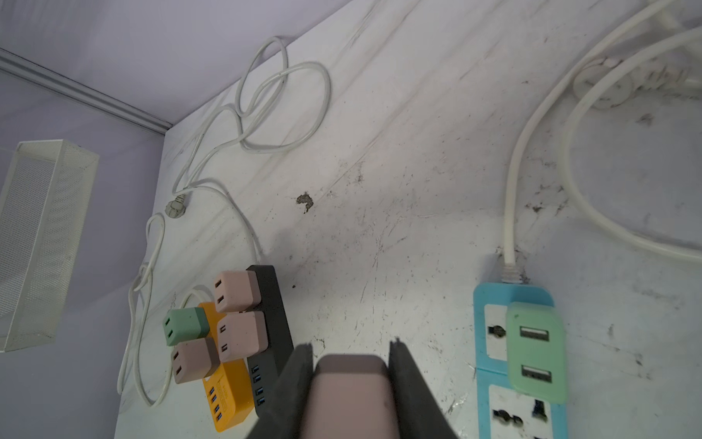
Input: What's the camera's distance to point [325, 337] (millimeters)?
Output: About 303mm.
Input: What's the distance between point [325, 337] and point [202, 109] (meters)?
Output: About 0.564m.
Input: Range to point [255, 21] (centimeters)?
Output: About 44.1cm.
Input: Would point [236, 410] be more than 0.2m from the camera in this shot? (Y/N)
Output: Y.
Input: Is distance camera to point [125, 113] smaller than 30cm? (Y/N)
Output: N.
